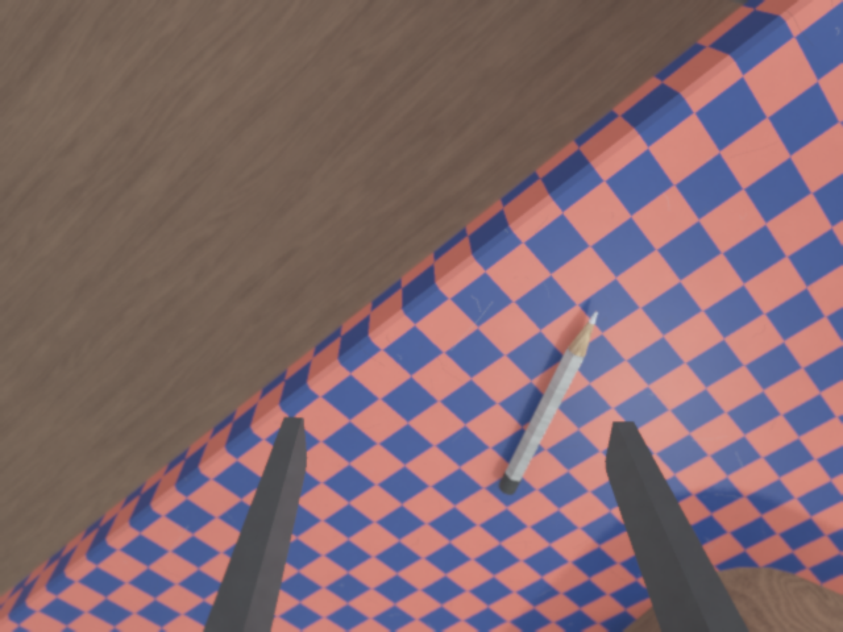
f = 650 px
the pencil @ [547, 408] side relative to gripper (left/right) - right
fingertip-to-spot at pixel [693, 48] distance - 165 millimeters
Hand cam up/down from the gripper's centerline for the spot at pixel [569, 608] - down
claw tip to the spot at pixel [682, 174] distance - 131 millimeters
gripper advance to level with the pencil @ [547, 408] - 93 millimeters
